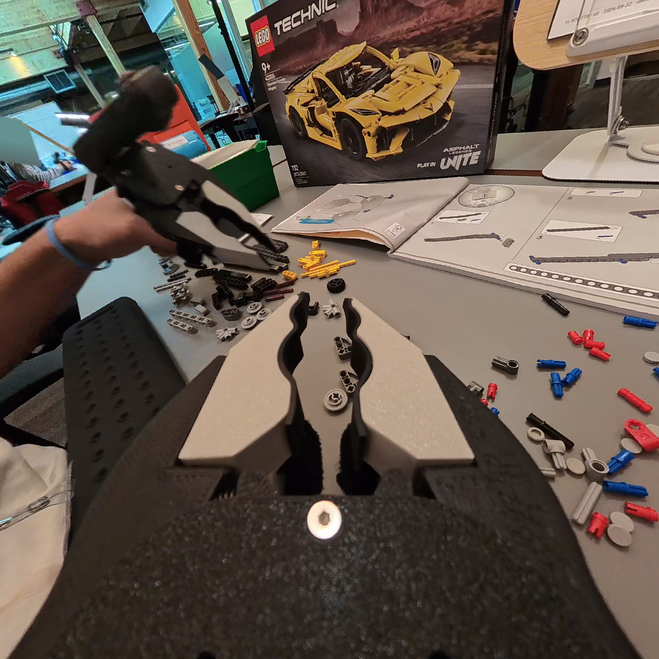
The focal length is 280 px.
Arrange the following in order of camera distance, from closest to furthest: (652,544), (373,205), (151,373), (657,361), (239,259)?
1. (652,544)
2. (657,361)
3. (151,373)
4. (239,259)
5. (373,205)

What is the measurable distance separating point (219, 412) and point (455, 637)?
63mm

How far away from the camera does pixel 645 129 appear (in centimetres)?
37.1

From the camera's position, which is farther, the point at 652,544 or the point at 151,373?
the point at 151,373

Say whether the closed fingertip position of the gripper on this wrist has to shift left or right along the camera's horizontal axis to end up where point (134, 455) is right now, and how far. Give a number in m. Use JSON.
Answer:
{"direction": "left", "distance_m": 0.044}

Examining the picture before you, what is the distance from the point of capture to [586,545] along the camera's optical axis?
12.8 centimetres

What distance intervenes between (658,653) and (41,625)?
7.64 inches

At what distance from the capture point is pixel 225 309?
0.353m

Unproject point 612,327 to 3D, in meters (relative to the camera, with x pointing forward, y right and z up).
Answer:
(0.198, 0.203, 0.002)

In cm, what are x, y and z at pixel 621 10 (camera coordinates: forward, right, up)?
(24.8, 26.2, 28.6)

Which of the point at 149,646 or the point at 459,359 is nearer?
the point at 149,646

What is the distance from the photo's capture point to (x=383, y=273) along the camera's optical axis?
1.038 feet

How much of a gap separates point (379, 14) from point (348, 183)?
0.225 m

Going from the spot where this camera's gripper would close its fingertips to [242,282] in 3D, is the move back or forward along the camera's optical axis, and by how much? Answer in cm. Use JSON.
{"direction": "forward", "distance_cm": 22.3}

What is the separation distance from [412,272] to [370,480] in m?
0.215

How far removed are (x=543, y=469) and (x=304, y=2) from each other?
2.020 ft

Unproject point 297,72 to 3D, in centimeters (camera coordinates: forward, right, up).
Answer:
(46.1, -5.4, 42.9)

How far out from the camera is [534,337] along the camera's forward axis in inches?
8.26

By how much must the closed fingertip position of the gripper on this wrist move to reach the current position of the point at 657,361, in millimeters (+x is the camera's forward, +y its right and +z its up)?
(20, 205, -35)

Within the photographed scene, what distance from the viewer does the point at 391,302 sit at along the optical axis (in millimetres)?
278

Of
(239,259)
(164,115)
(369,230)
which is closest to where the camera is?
(164,115)

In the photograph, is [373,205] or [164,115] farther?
[373,205]

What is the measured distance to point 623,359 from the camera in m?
0.181

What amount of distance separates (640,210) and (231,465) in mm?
413

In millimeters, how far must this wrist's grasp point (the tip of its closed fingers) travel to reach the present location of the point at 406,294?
152

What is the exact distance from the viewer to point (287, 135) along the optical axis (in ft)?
1.788

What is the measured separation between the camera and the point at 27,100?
489.9 centimetres
